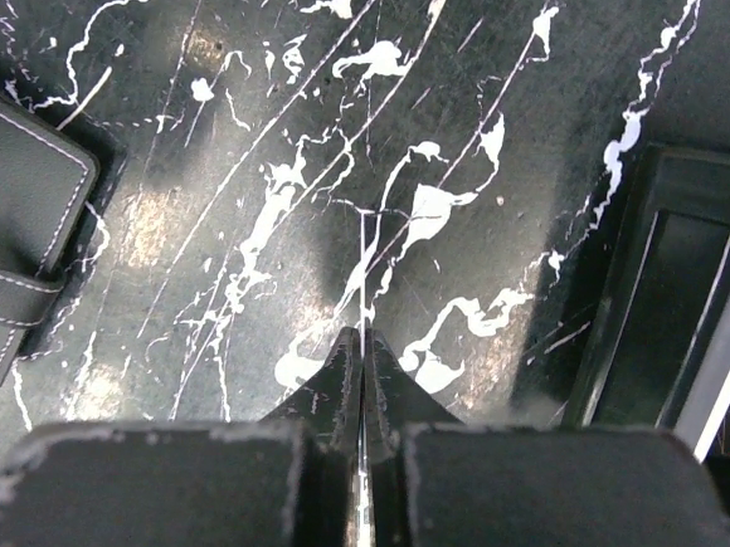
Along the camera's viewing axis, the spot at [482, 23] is 14.0 cm out.
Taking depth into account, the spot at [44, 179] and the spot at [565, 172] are 16.3 cm apart.
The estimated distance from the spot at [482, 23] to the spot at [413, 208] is 5.7 cm.
